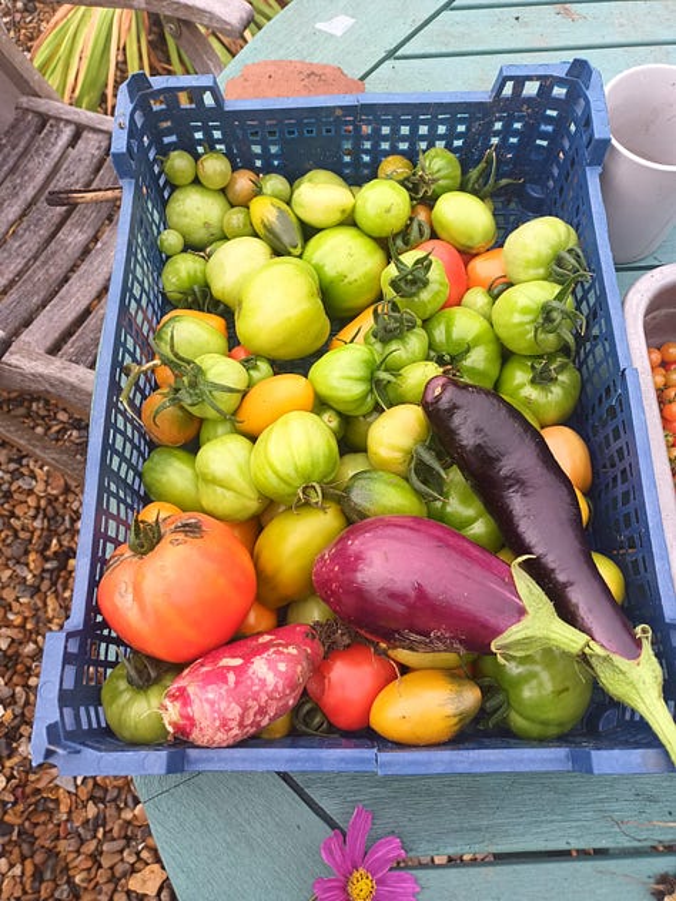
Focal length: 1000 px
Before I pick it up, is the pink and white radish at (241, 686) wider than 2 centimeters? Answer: yes
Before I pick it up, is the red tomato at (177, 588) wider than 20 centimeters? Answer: no
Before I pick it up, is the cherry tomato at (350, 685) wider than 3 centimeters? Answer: yes
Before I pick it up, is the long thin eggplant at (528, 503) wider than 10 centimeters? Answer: no
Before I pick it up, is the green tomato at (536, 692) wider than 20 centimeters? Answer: no
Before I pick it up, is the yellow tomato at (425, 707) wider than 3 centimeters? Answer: yes
